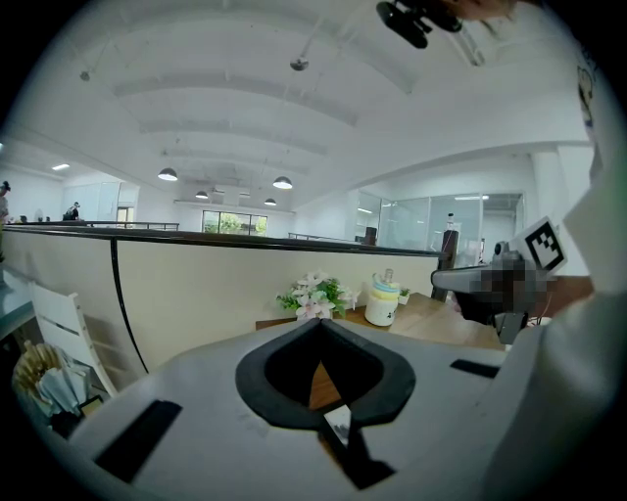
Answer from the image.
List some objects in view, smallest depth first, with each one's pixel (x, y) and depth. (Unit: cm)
- small potted plant: [318, 295]; 39.8 cm
- small potted plant: [403, 299]; 69.3 cm

